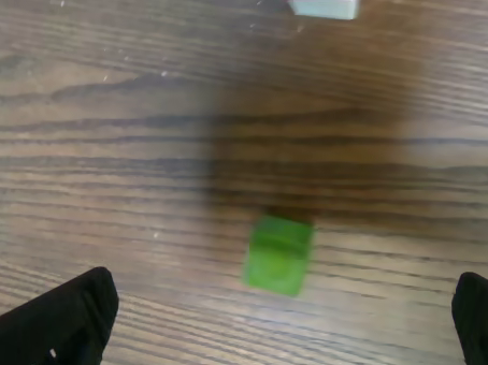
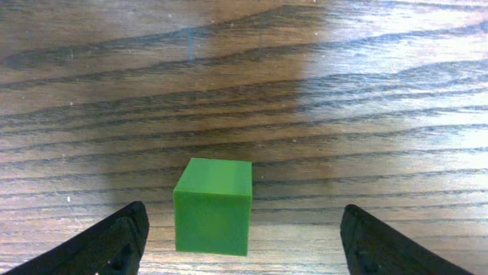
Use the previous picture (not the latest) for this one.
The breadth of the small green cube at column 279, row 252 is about 3 cm.
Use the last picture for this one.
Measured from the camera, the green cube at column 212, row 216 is 8 cm away.
